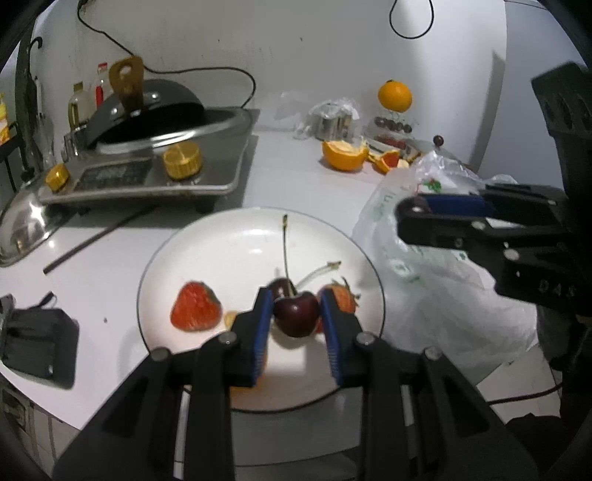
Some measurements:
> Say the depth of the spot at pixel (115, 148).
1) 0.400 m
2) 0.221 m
2) 0.221 m
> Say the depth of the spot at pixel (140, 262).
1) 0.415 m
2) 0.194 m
2) 0.194 m
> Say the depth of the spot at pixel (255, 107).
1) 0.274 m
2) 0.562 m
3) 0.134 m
2) 0.562 m
